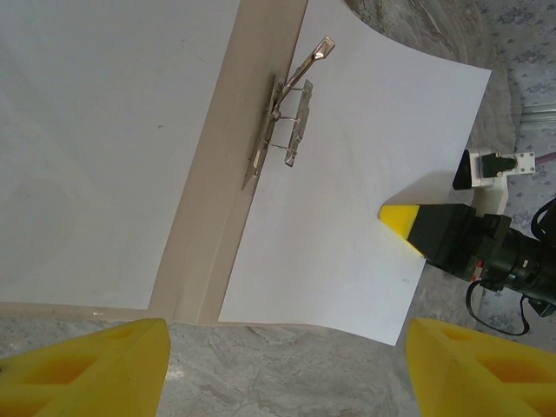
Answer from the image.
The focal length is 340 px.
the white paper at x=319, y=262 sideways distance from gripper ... 3.3 cm right
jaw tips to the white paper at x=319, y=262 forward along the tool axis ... 21.5 cm
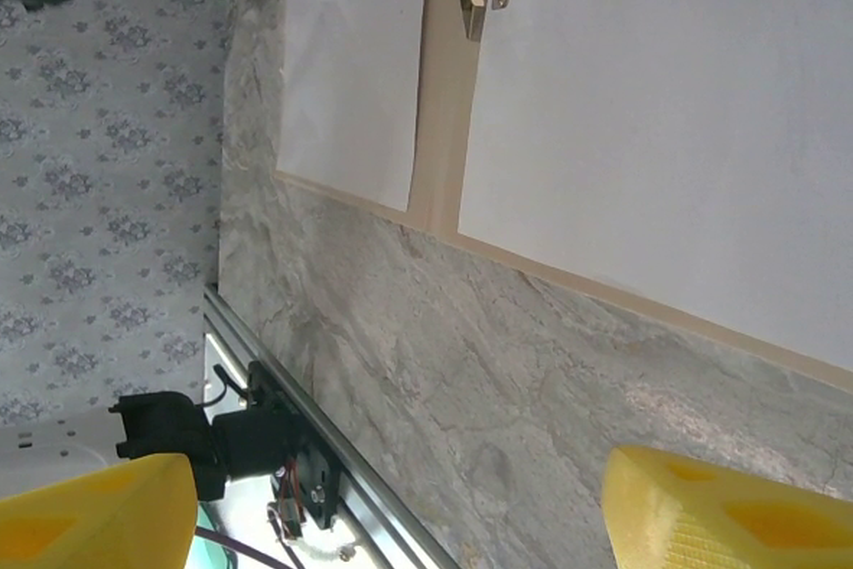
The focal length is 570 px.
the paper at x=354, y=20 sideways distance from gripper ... 2.6 cm left
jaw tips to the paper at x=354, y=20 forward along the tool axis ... 35.3 cm
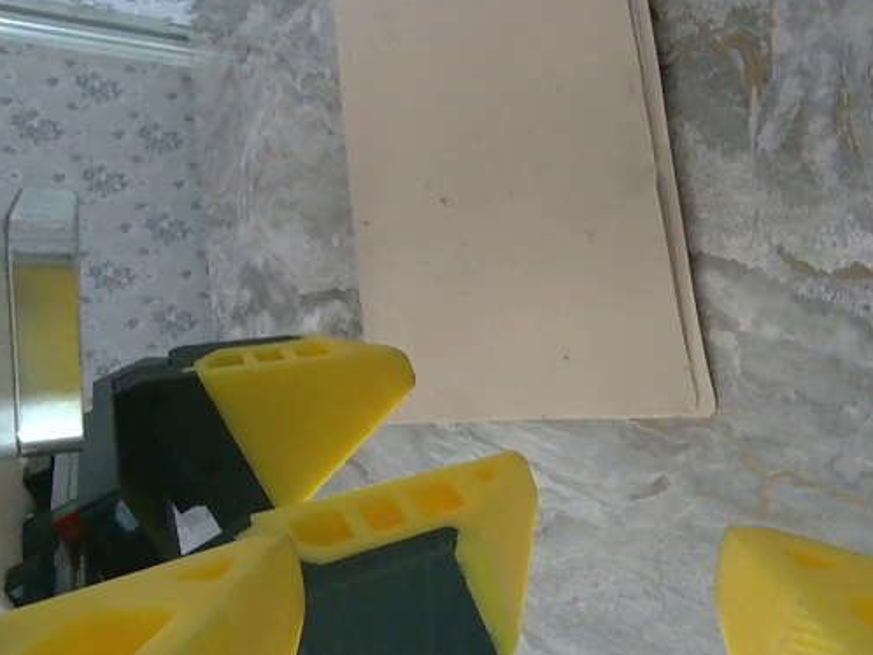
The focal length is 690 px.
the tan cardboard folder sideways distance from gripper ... 1.0 cm right
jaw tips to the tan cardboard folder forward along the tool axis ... 25.0 cm
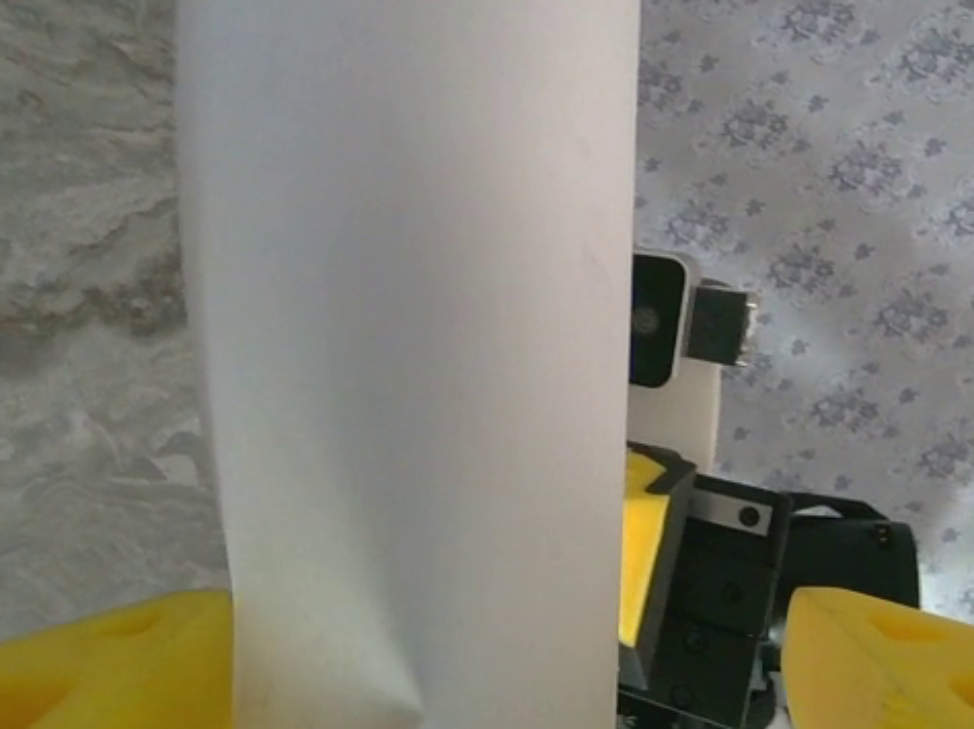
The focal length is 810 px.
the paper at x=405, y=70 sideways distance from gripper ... 1.1 cm left
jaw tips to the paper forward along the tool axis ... 1.4 cm
